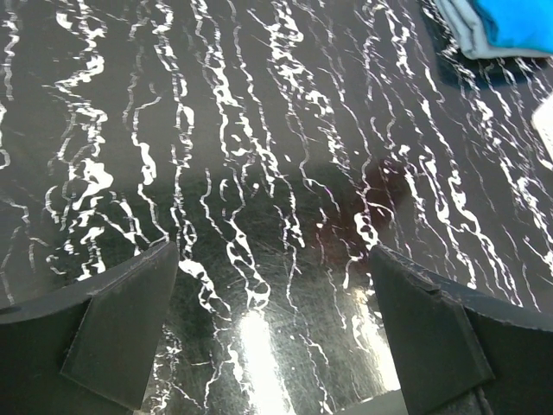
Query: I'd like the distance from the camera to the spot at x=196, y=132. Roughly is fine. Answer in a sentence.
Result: It's about 408 millimetres away.
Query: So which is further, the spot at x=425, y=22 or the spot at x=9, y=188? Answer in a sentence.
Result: It's the spot at x=425, y=22.
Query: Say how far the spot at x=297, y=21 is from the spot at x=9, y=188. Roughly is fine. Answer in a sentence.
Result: It comes to 450 millimetres.
